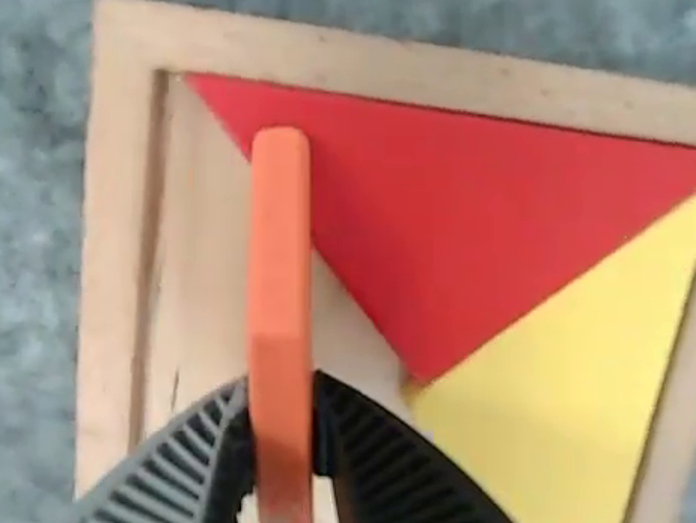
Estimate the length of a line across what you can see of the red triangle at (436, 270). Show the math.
True size: about 5.0 cm
Edge pixels: (420, 382), (461, 112)
Apparent size = sqrt((461 - 420)^2 + (382 - 112)^2) = 273 px
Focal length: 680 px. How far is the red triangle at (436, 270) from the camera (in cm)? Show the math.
Depth = focal length * true size / apparent size = 680 * 5.0 / 273 = 12.5 cm
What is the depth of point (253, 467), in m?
0.109
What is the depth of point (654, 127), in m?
0.122
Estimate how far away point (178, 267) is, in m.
0.127
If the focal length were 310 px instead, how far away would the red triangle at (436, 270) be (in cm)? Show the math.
Depth = focal length * true size / apparent size = 310 * 5.0 / 273 = 5.7 cm
